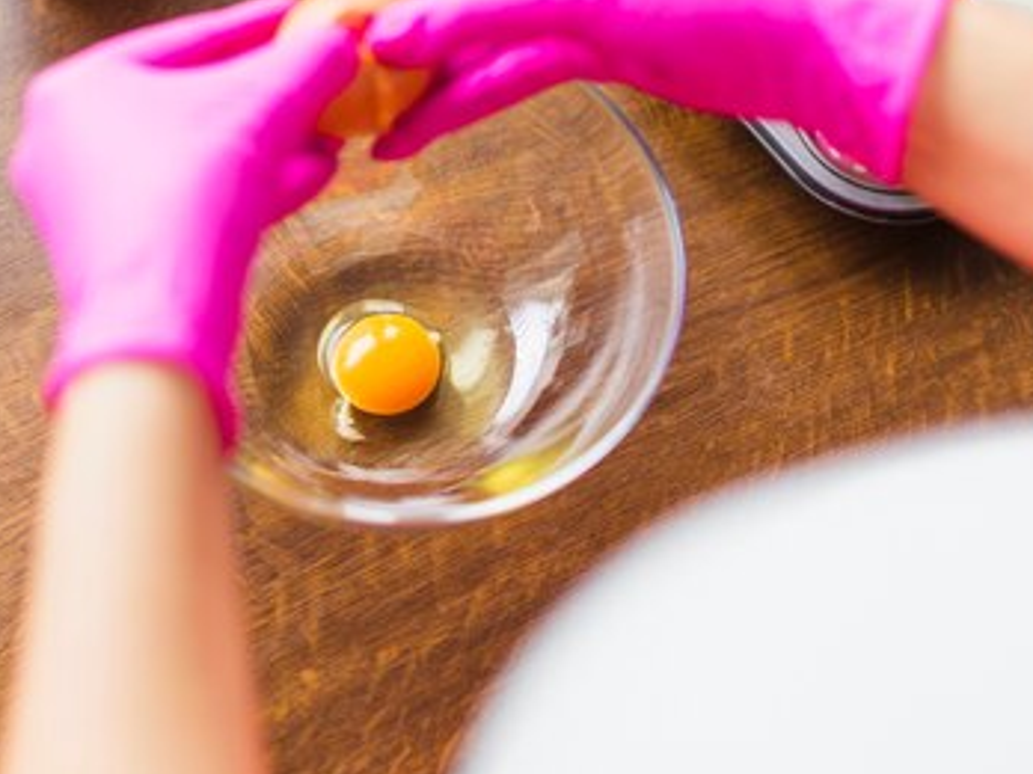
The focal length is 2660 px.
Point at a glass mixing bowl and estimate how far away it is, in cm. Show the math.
Pixel: (497, 306)
Opposite edges: (247, 484), (657, 170)
Size in the image = √((657 − 247)² + (484 − 170)²) = 516 px
Physical size ≈ 17.9 cm
Distance = focal length × physical size ÷ size in the image = 2660 × 17.9 ÷ 516 = 92.3 cm
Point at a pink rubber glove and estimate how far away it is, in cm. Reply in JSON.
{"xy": [173, 185], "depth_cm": 79.7}
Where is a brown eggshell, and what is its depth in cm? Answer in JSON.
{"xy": [372, 75], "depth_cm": 84.3}
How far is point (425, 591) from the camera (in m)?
0.880
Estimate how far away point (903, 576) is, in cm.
63.3
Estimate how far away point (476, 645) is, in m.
0.872
